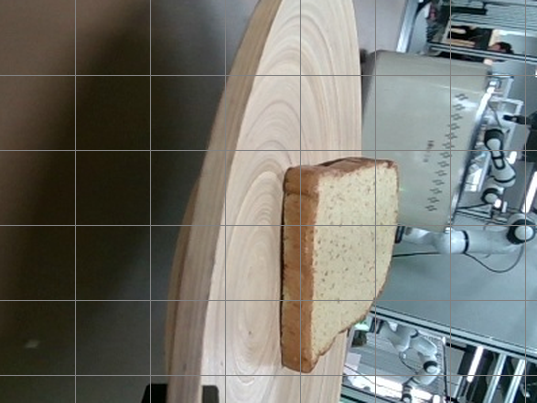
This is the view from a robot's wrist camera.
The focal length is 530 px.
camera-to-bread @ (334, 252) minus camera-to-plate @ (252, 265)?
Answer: 4.5 cm
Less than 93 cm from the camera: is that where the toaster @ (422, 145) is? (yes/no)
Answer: yes
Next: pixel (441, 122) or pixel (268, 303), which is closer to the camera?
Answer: pixel (268, 303)
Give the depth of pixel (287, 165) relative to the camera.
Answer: 22.5 cm
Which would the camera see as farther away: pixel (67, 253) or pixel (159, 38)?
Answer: pixel (159, 38)
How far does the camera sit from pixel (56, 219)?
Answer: 17.0 cm
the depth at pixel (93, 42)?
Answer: 17.1 cm
